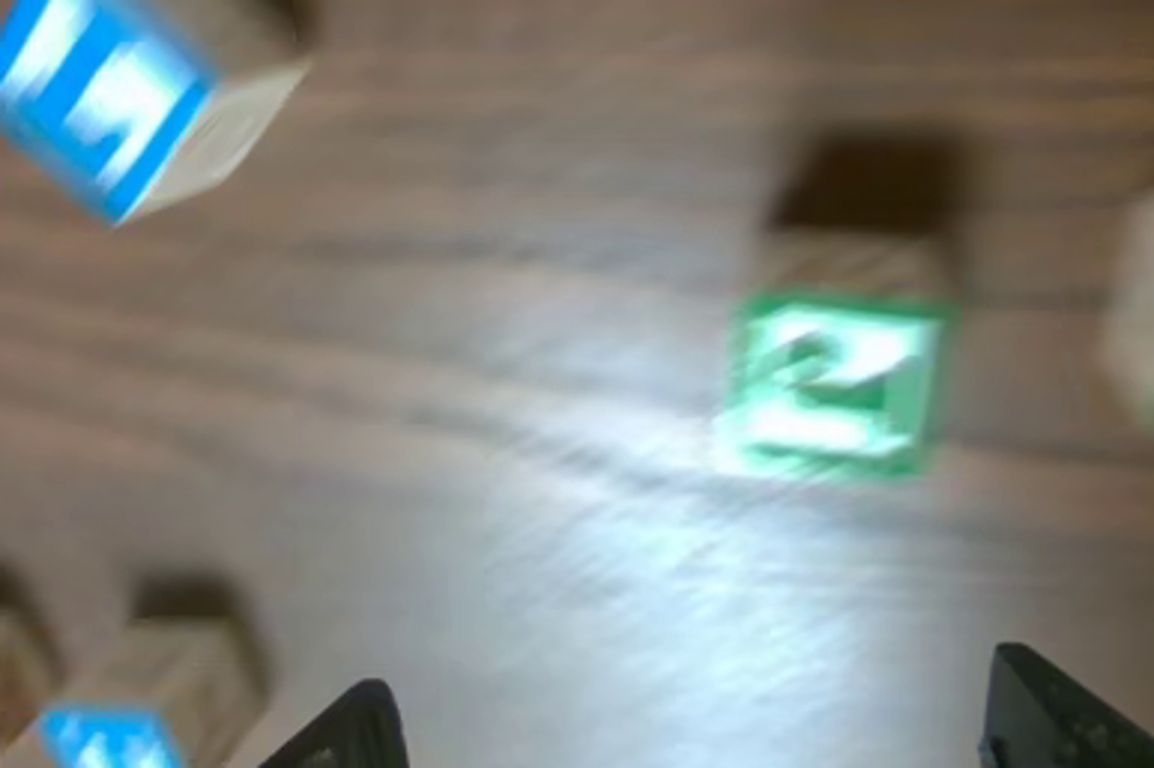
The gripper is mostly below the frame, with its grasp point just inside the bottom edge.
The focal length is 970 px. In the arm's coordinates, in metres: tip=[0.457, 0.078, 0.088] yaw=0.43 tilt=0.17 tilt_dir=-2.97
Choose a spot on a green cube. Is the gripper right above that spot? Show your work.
Green cube: pixel (838, 357)
Where the gripper would land: (736, 453)
Offset right in the image ≈ 0.015 m
Offset up in the image ≈ 0.017 m
Image right, in the arm's axes = (cos(yaw), sin(yaw)) = (cos(0.43), sin(0.43)) = (0.909, 0.417)
Image up, in the arm's axes = (-sin(yaw), cos(yaw)) = (-0.417, 0.909)
Move = offset right × image right + offset up × image up = 0.015 × (0.909, 0.417) + 0.017 × (-0.417, 0.909) = (0.007, 0.022) m
New position = tip + move = (0.457, 0.078) + (0.007, 0.022) = (0.464, 0.100) m
Distance to move = √(0.007² + 0.022²) = 0.023 m
Lined up (within 0.02 m)? 0.023 ≥ 0.02, so no
